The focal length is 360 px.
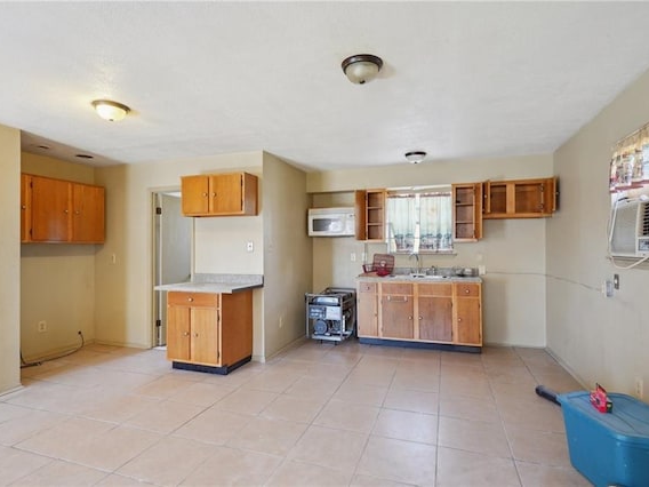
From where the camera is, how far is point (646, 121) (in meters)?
2.29

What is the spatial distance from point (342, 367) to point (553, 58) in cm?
328

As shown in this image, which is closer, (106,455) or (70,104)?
(106,455)

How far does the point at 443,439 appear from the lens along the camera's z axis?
8.06 ft

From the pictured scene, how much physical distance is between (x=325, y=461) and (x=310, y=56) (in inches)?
96.0

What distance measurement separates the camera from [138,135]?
3597mm

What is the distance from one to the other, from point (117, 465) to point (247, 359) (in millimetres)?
2000

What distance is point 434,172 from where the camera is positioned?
194 inches

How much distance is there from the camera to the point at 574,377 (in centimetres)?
353

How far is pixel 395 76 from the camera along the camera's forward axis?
2.34 m

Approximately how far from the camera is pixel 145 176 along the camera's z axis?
476cm

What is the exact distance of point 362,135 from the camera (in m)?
3.62

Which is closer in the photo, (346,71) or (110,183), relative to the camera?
(346,71)

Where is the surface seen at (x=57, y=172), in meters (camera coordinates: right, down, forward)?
(-3.37, -0.90, 4.53)

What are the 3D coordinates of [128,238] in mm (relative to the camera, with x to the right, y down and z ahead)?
(-2646, -70, 4843)

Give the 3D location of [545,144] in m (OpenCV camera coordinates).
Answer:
(2.43, -1.09, 3.97)

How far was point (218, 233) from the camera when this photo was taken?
4.43 metres

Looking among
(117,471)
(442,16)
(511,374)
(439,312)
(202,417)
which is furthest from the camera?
(439,312)

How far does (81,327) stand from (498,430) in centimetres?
504

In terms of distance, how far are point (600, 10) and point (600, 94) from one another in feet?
3.81

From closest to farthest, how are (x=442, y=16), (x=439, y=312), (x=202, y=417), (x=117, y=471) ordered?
(x=442, y=16) < (x=117, y=471) < (x=202, y=417) < (x=439, y=312)

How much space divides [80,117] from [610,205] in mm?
4352

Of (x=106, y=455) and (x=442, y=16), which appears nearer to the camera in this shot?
(x=442, y=16)
